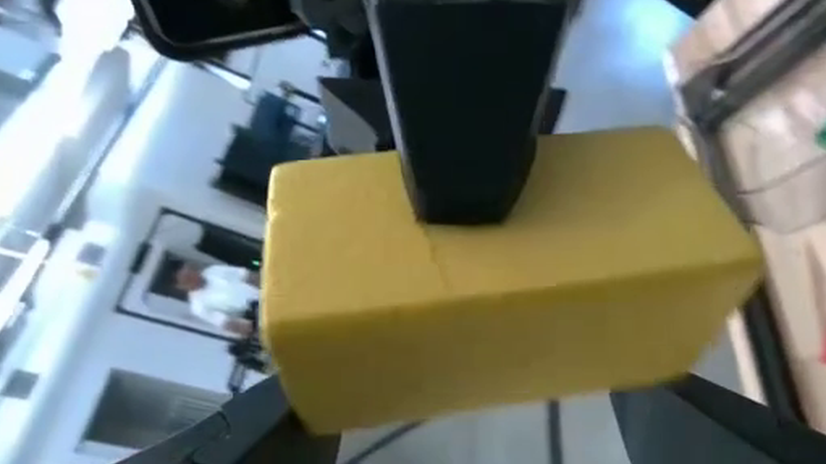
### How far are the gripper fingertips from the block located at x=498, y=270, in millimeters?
~46 millimeters.

